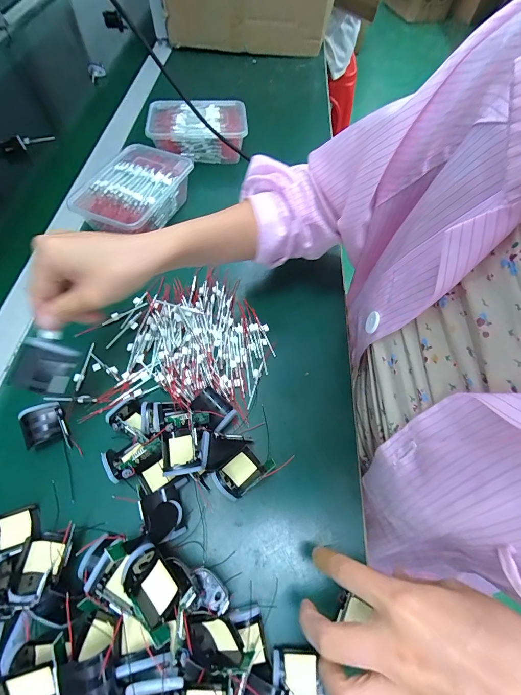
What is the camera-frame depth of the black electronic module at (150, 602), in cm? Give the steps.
Opposite edges: (127, 561), (169, 636)
Actual span parallel to the image plane ≈ 6.2 cm
Span in pixels = √((169 − 127)² + (636 − 561)²) = 86 px
Focal length ≈ 310 px
Distance from the camera = focal length × actual span ÷ span in pixels = 310 × 6.2 ÷ 86 = 22.3 cm
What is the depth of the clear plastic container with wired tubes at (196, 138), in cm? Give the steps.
Opposite edges: (145, 132), (248, 132)
Actual span parallel to the image plane ≈ 18.7 cm
Span in pixels = 248 − 145 = 103 px
Distance from the camera = focal length × actual span ÷ span in pixels = 310 × 18.7 ÷ 103 = 56.3 cm
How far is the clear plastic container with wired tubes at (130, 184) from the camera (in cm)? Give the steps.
Opposite edges: (67, 201), (186, 200)
Actual span parallel to the image plane ≈ 18.1 cm
Span in pixels = √((186 − 67)² + (201 − 200)²) = 119 px
Distance from the camera = focal length × actual span ÷ span in pixels = 310 × 18.1 ÷ 119 = 47.2 cm
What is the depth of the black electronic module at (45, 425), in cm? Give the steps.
Opposite edges: (19, 425), (67, 425)
Actual span parallel to the image plane ≈ 4.8 cm
Span in pixels = 67 − 19 = 48 px
Distance from the camera = focal length × actual span ÷ span in pixels = 310 × 4.8 ÷ 48 = 31.0 cm
